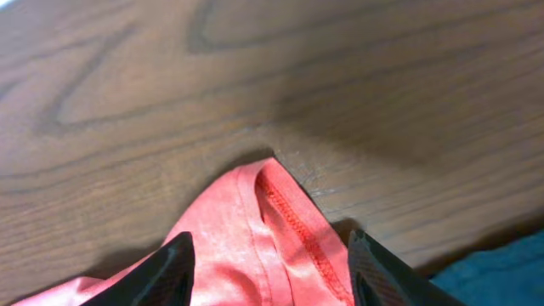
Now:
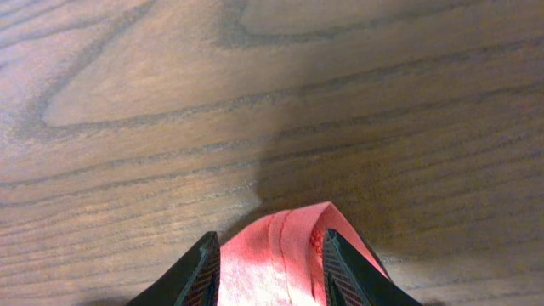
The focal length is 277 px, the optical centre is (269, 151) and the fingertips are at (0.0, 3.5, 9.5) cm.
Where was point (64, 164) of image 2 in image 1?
[75, 153]
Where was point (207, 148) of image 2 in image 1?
[185, 129]
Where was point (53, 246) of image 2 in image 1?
[74, 217]
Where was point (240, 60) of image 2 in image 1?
[204, 63]
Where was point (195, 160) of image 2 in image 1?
[177, 139]
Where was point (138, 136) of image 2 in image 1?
[132, 125]
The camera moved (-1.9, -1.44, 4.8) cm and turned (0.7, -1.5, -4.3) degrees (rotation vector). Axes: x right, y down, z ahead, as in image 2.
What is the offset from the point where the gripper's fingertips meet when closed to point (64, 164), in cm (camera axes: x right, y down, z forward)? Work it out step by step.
Same point in image 1: (75, 153)
Lens distortion: small
Corrected for the turn = (75, 153) rotated by (-0.7, 1.5, 4.3) degrees = (86, 142)
Shift in x = 86 - 64 = 22 px
Pixels from centre = 86 - 269 = -183 px
Depth = (focal length · move right - pixels from centre · move ahead) / shift = (277 · (-1.9) - (-183) · 4.8) / 22 = (-526.3 - (-878.4)) / 22 = 352.1 / 22 = 16.0 cm
Right of the camera ≈ -12.0 cm
Down from the camera ≈ 0.7 cm
Offset = (right, down, depth) - fingertips = (-12.0, 0.7, 16.0) - (0.0, 3.5, 9.5) = (-12.0, -2.8, 6.5) cm
Would the fingertips close on that exact spot? no
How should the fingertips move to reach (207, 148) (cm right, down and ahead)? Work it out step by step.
Same point in image 1: (185, 129)
Lens distortion: small
Corrected for the turn = (185, 129) rotated by (-0.7, 1.5, 4.3) degrees = (195, 127)
Shift in y = 127 - 148 = -21 px
Pixels from centre = 127 - 151 = -24 px
Depth = (focal length · move down - pixels from centre · move ahead) / shift = (277 · (-1.44) - (-24) · 4.8) / (-21) = (-398.88 - (-115.2)) / (-21) = -283.68 / (-21) = 13.5 cm
Right of the camera = (x - centre x) · depth / focal length = (207 - 269) · 13.5 / 277 = -3.0 cm
Down from the camera = (y - centre y) · depth / focal length = (148 - 151) · 13.5 / 277 = -0.1 cm
Offset = (right, down, depth) - fingertips = (-3.0, -0.1, 13.5) - (0.0, 3.5, 9.5) = (-3.0, -3.6, 4.0) cm
Would the fingertips close on that exact spot? no
